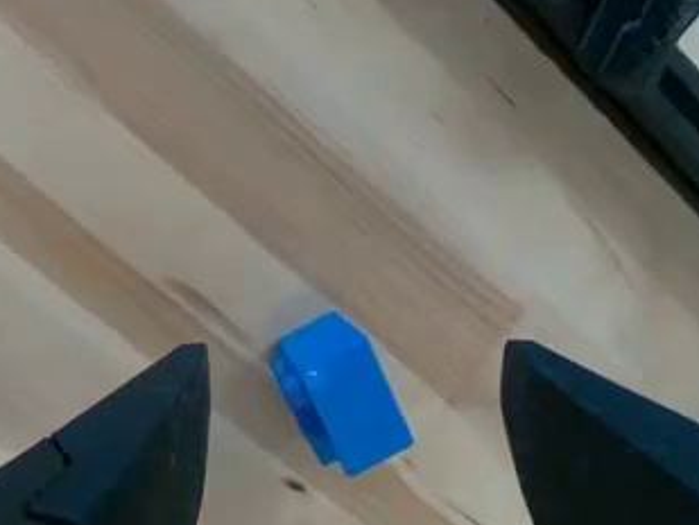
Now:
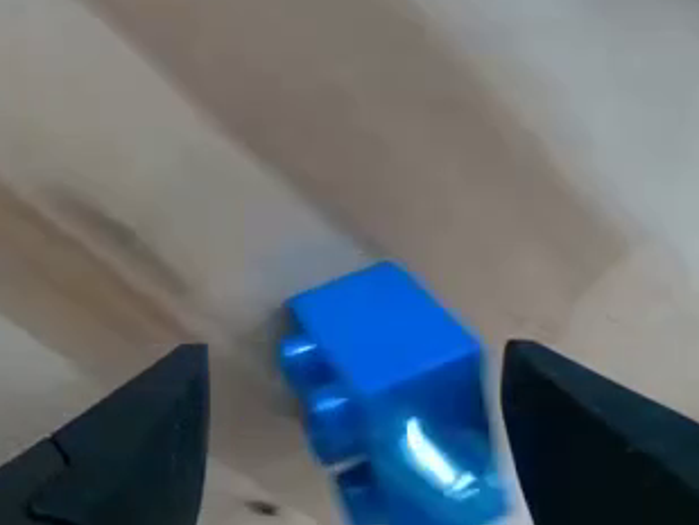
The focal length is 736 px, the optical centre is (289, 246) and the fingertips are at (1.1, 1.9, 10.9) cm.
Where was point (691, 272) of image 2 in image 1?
[574, 330]
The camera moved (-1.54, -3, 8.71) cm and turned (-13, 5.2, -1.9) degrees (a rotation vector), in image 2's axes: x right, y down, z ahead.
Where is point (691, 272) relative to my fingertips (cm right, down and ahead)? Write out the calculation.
In image 1: (574, 330)
Lens distortion: small
Corrected for the turn = (574, 330) rotated by (13, -5.2, 1.9) degrees = (499, 170)
Parallax in x = 499 - 691 = -192 px
Pixels from centre = 499 - 289 = 210 px
Depth = (focal length * move right - pixels from centre * move ahead) / parallax = (736 * (-1.54) - 210 * 8.71) / (-192) = (-1133.44 - 1829.1) / (-192) = -2962.54 / (-192) = 15.4 cm
Right of the camera = (x - centre x) * depth / focal length = (691 - 289) * 15.4 / 736 = 8.4 cm
Down from the camera = (y - centre y) * depth / focal length = (272 - 246) * 15.4 / 736 = 0.5 cm
Offset = (right, down, depth) - fingertips = (8.4, 0.5, 15.4) - (1.1, 1.9, 10.9) = (7.3, -1.4, 4.5) cm
Would closing now pinch that exact spot? no
